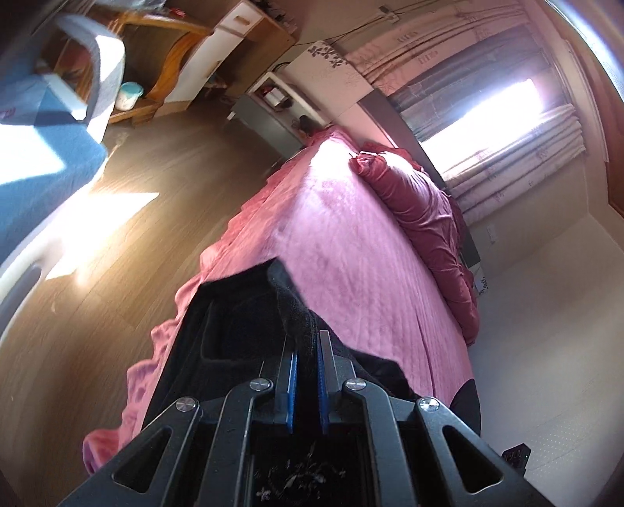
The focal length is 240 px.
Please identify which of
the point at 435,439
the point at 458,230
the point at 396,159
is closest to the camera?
the point at 435,439

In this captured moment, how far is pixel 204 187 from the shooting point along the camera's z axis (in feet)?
3.054

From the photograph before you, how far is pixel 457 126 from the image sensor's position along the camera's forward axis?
1.345 m

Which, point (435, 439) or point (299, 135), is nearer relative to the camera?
point (435, 439)

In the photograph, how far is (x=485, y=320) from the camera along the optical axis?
2029 millimetres

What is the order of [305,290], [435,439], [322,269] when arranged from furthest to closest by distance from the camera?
[322,269]
[305,290]
[435,439]

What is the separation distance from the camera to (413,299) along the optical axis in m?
0.717

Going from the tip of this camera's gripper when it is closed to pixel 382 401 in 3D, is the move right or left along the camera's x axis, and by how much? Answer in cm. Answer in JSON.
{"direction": "right", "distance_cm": 2.5}

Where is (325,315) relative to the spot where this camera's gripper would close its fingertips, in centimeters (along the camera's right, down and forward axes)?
(3.0, 3.0, 22.5)

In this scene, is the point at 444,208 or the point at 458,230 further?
the point at 458,230

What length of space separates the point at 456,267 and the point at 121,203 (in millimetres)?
1689

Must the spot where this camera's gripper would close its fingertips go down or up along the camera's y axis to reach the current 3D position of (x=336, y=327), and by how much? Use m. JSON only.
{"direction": "down", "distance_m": 0.049}

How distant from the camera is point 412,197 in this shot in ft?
3.451

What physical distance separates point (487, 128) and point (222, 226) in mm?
2095

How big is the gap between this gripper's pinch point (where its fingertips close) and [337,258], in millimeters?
350

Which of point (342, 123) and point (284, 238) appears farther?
point (342, 123)

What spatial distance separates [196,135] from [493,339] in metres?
2.988

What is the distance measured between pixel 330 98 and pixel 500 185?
5.249 ft

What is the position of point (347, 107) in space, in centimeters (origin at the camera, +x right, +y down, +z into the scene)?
(29.3, -116.4, 137.8)

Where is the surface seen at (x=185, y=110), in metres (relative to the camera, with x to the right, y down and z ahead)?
(-0.711, -0.956, 1.044)

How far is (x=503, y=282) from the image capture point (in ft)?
6.785

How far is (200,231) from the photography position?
82.3cm

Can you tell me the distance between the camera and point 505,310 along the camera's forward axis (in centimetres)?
188.7

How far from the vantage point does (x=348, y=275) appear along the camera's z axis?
464 millimetres

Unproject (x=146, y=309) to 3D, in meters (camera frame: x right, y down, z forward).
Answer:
(-0.444, 0.104, 0.554)

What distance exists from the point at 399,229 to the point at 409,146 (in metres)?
0.878

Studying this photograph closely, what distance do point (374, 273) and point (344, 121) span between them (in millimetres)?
1405
